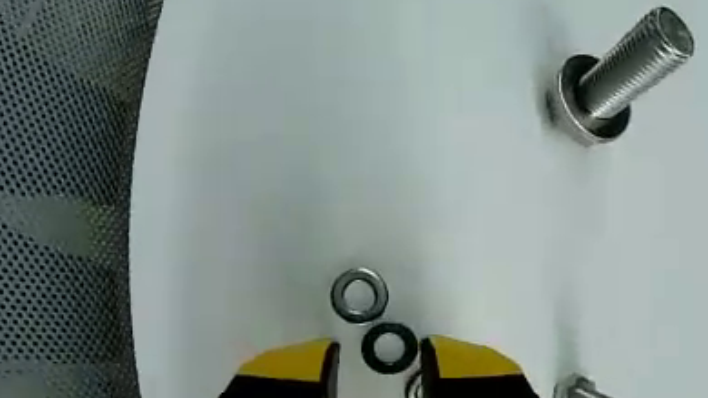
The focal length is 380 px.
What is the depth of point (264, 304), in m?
0.129
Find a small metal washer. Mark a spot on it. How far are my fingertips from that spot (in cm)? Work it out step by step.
Where the fingertips would meet: pixel (395, 329), depth ≈ 12.8 cm
Small metal washer: pixel (360, 275), depth ≈ 13.2 cm
Ahead = object depth − fingertip depth = 13.2 − 12.8 = 0.4 cm
Right of the fingertips ≈ -1.3 cm
Down from the fingertips ≈ -1.9 cm
Distance = √(ahead² + right² + down²) = √(0.4² + (-1.3)² + (-1.9)²) = 2.3 cm
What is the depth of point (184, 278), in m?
0.130
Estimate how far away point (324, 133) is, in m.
0.145
